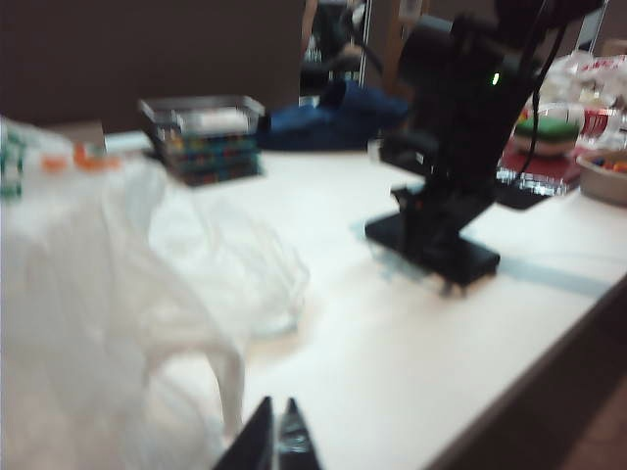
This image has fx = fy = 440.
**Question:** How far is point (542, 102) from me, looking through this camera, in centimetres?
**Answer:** 112.8

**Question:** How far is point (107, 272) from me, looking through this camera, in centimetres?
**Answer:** 20.9

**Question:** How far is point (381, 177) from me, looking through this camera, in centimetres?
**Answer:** 71.7

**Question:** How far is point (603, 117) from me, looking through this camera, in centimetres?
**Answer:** 100.3

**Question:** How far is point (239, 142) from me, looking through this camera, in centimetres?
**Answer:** 68.6

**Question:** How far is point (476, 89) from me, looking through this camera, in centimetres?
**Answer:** 38.5

